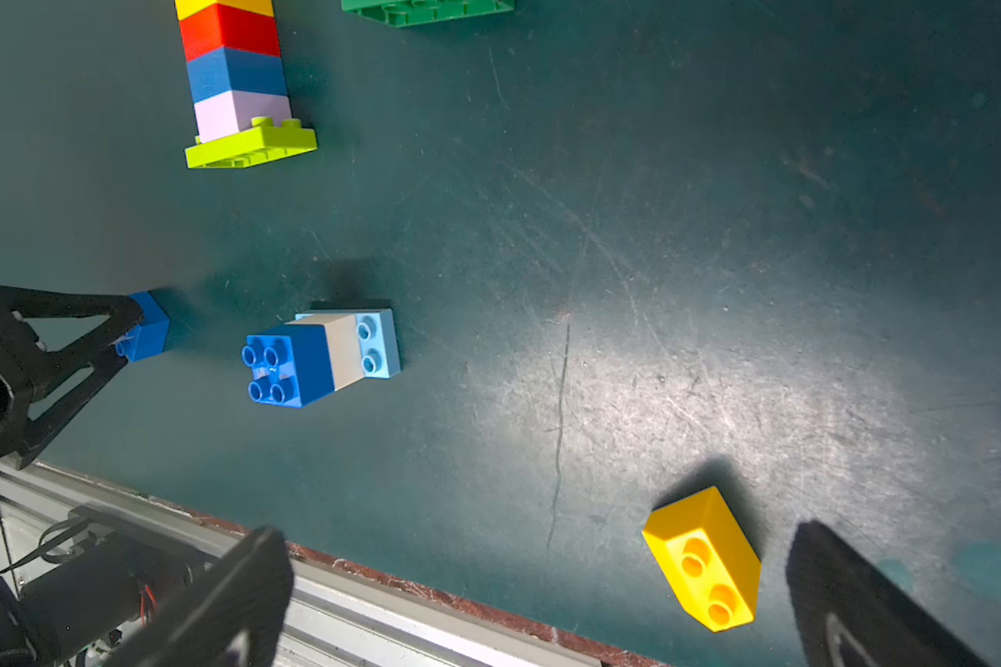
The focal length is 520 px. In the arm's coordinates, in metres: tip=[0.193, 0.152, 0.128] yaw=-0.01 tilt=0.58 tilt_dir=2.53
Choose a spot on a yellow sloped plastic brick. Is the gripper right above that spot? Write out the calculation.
Yellow sloped plastic brick: at (705, 560)
Spot straight below the gripper: (680, 364)
Gap right in the picture ~ 0.018 m
Gap up in the picture ~ -0.054 m
Picture right, in the arm's axes = (cos(yaw), sin(yaw)) = (cos(-0.01), sin(-0.01)) = (1.000, -0.010)
Picture up, in the arm's axes = (-sin(yaw), cos(yaw)) = (0.010, 1.000)
Move = gap right * picture right + gap up * picture up = 0.018 * (1.000, -0.010) + (-0.054) * (0.010, 1.000) = (0.017, -0.054) m
Goal = tip + move = (0.193, 0.152) + (0.017, -0.054) = (0.210, 0.098) m
Distance to move = sqrt(0.017**2 + (-0.054)**2) = 0.057 m
Lined up (within 0.02 m)? 0.057 >= 0.02, so no
